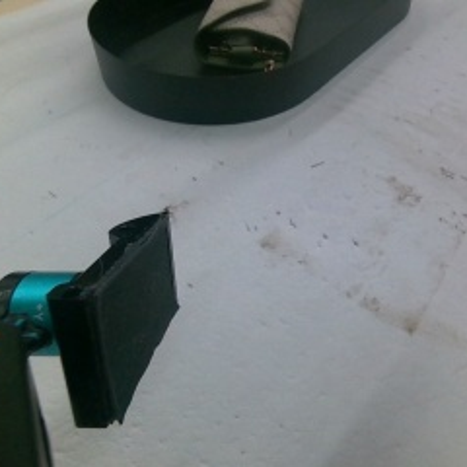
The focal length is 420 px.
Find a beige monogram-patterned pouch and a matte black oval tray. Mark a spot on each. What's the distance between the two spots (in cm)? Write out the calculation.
Beige monogram-patterned pouch: at (246, 35), depth: about 26.5 cm
Matte black oval tray: at (185, 92), depth: about 22.5 cm
Offset in the image plane: about 5.6 cm
Depth offset = 26.5 - 22.5 = 4.0 cm
Total distance = sqrt(offset in the image plane^2 + depth offset^2) = sqrt(5.6^2 + 4.0^2) = 6.9 cm
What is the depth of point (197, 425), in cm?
14.0
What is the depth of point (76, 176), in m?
0.211
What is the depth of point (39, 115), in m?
0.241
